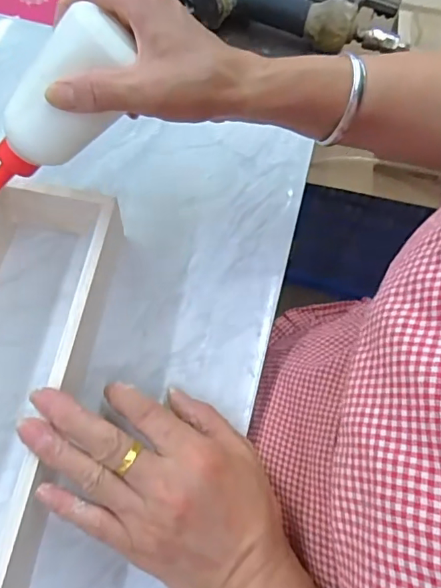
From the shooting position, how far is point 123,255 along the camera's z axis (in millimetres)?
406

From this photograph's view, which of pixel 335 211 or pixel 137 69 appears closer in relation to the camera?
pixel 137 69

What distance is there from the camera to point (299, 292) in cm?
113.7

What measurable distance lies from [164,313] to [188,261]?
0.05 m

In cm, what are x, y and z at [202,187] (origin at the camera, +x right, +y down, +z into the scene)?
(-1.7, -9.6, 43.9)

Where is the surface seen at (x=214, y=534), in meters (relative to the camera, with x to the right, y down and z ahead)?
(-0.003, 0.134, 0.289)

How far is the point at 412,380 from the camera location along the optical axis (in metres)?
0.19

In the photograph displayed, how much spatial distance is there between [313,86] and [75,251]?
223 millimetres

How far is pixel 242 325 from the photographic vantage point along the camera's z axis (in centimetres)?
39.3

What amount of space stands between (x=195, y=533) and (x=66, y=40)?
0.29 meters

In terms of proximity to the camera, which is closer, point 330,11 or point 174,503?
point 174,503

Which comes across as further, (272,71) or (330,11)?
(330,11)

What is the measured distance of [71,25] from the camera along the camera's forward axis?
276 millimetres

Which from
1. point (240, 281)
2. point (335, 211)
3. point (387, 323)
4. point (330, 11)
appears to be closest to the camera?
point (387, 323)

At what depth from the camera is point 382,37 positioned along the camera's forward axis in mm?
491

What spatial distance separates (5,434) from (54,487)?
0.08 m

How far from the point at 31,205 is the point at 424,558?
0.34 m

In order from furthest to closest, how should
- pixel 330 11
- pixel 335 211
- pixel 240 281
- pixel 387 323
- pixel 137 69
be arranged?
pixel 335 211, pixel 330 11, pixel 240 281, pixel 137 69, pixel 387 323

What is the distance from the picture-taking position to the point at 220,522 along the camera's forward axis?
286 millimetres

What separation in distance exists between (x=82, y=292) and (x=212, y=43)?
18.1cm

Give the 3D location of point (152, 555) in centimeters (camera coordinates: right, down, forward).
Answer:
(-3.9, 14.7, 29.0)

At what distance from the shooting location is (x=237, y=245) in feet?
1.37

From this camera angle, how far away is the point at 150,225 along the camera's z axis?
0.42 m
